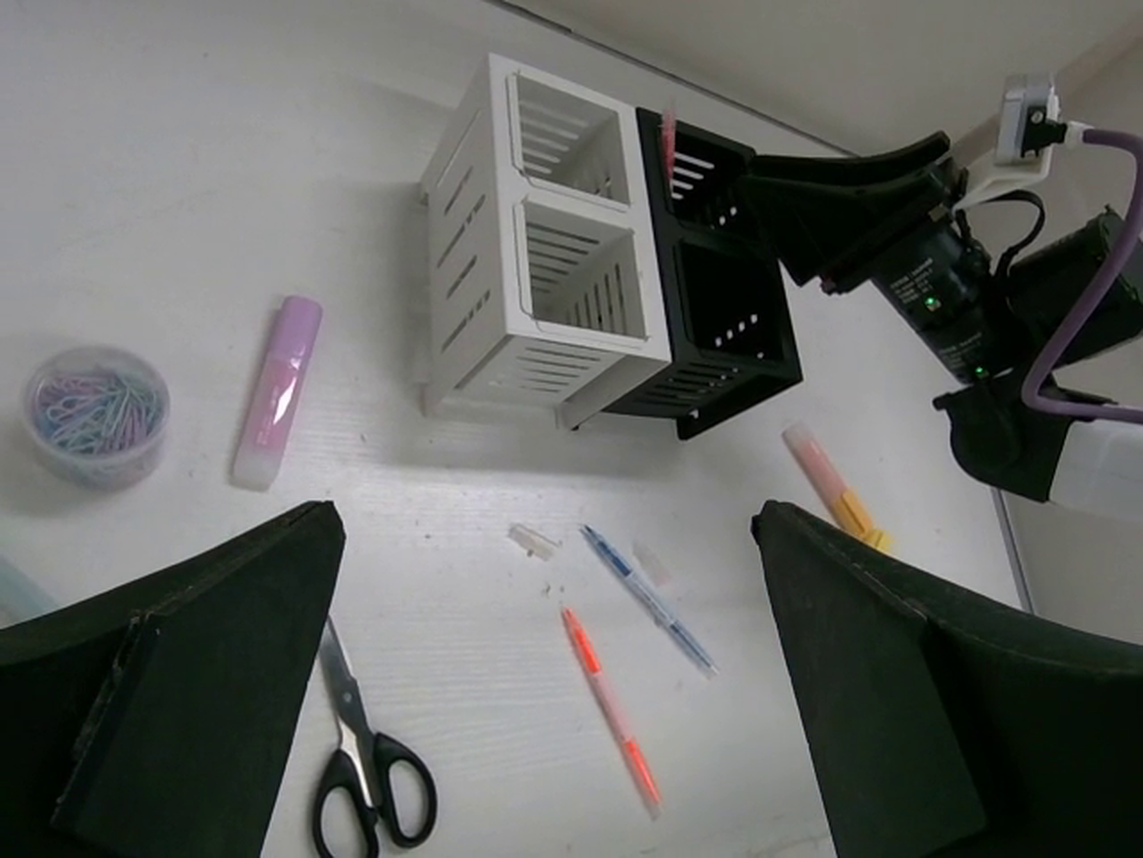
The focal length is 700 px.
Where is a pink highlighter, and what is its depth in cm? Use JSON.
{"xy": [259, 454], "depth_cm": 39.6}
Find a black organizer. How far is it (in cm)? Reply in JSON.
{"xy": [724, 290], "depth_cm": 50.3}
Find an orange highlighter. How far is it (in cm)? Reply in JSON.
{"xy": [577, 635], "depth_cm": 46.1}
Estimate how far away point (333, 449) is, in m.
0.425
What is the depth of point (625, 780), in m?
0.449
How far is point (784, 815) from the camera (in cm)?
49.8
